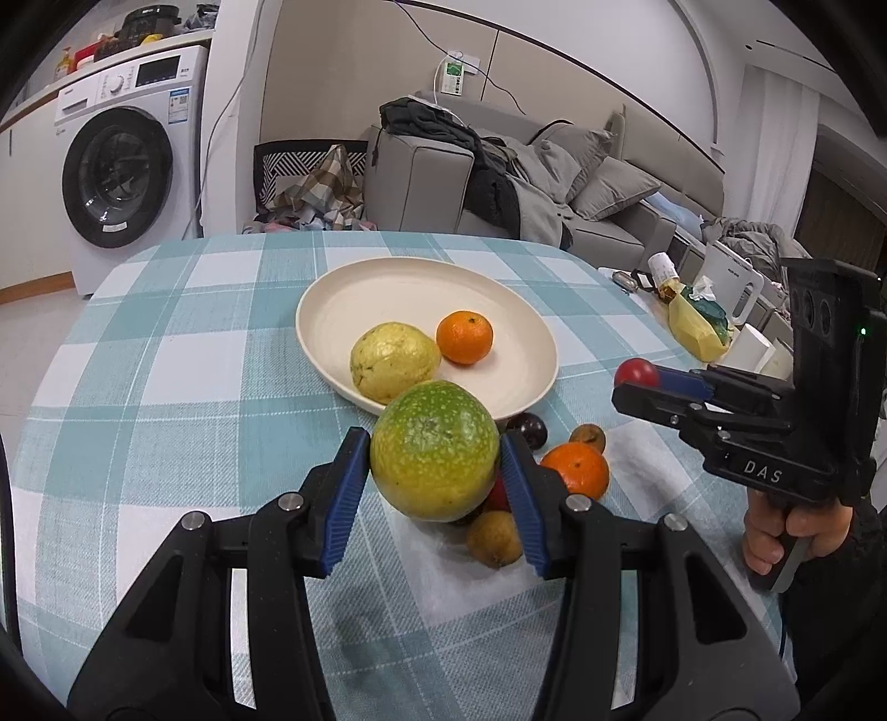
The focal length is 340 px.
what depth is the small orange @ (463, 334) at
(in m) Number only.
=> 0.231
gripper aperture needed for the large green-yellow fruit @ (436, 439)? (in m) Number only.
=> 0.042
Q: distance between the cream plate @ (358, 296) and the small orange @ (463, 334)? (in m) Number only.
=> 0.106
